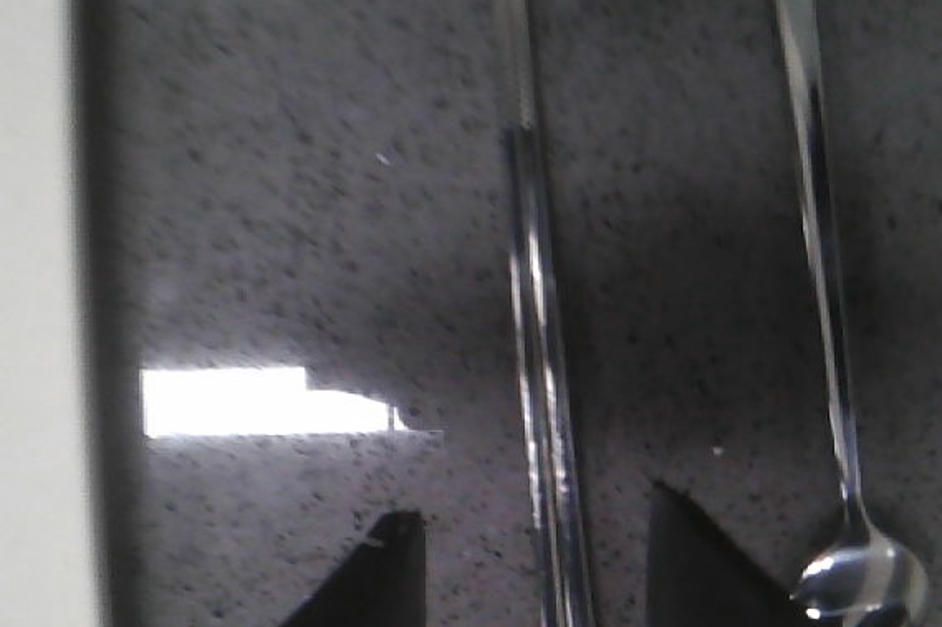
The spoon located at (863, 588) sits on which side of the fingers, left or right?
right
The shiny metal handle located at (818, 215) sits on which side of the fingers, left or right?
right
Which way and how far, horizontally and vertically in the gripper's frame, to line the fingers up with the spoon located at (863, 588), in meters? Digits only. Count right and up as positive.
[0.083, -0.060]
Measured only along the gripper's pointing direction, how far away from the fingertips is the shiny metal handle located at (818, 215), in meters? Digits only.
0.094
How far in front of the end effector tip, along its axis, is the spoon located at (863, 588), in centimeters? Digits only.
7.7
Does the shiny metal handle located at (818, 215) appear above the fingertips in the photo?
yes
